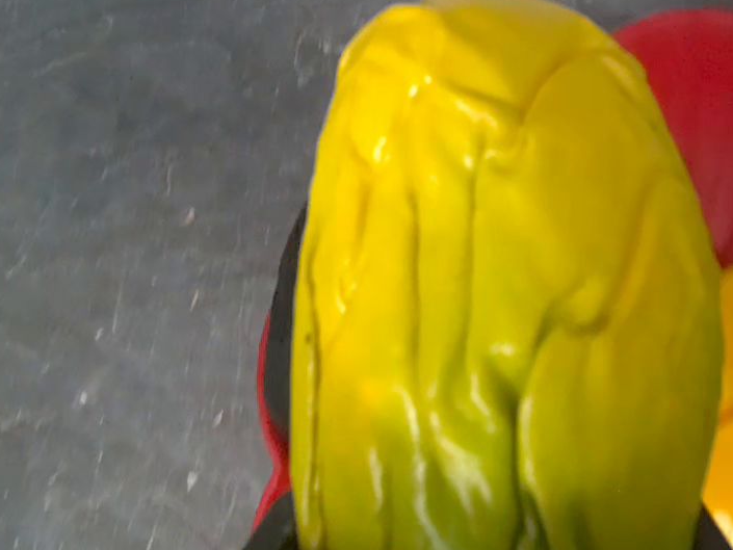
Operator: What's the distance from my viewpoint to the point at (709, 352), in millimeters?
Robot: 72mm
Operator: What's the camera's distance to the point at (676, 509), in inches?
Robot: 2.8in
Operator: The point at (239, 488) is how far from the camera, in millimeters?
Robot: 320mm
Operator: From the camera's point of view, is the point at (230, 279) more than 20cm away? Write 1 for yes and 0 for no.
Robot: 1
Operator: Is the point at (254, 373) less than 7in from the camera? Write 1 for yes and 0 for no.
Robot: 0
